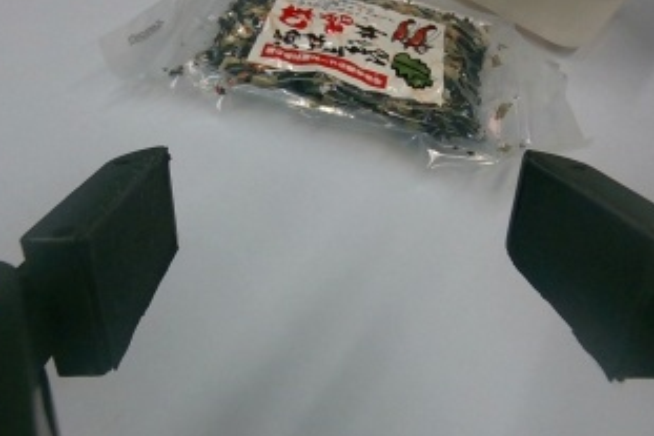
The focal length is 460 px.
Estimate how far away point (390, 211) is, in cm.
23.7
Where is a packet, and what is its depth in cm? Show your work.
Pixel: (274, 28)
Edges: (159, 2), (575, 123)
Apparent size = √((575 - 159)² + (123 - 2)²) = 433 px
Actual size ≈ 28.9 cm
Depth = focal length × actual size / apparent size = 460 × 28.9 / 433 = 30.7 cm
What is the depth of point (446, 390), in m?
0.186
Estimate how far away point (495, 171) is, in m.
0.267
